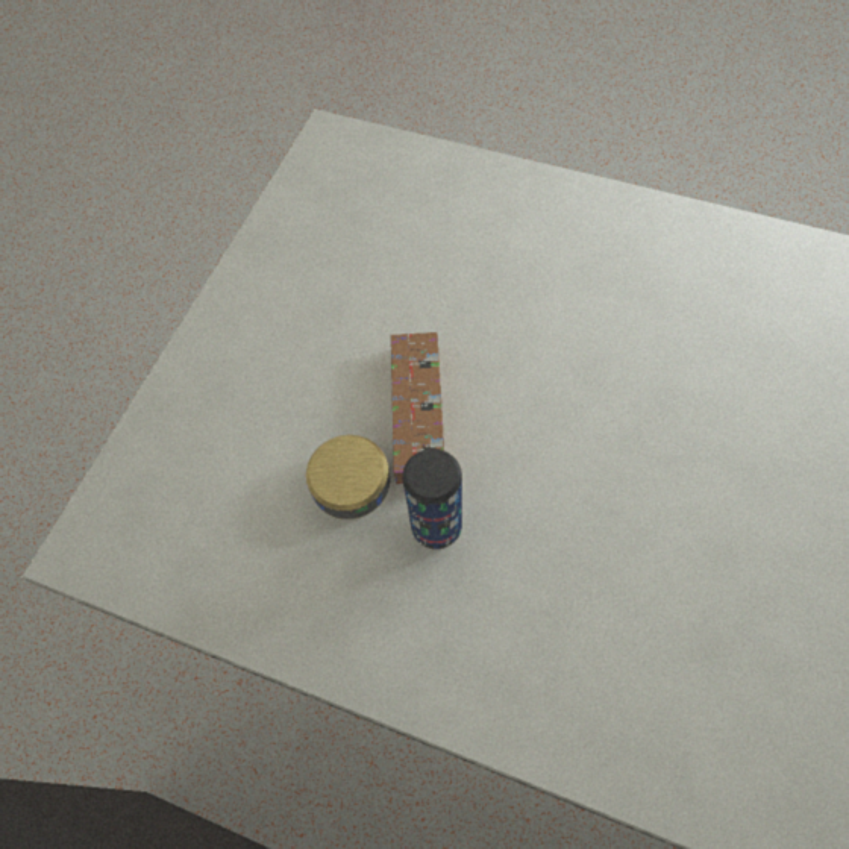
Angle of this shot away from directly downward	28 deg
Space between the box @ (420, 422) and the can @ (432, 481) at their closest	2.2 cm
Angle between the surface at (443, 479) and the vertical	90 deg
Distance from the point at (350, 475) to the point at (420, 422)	9.4 cm
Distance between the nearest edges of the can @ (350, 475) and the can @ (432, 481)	3.5 cm
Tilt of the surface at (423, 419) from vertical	90 deg
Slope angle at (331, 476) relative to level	0 deg
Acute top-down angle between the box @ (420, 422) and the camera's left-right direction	88 deg
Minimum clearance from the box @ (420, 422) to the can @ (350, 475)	0.6 cm
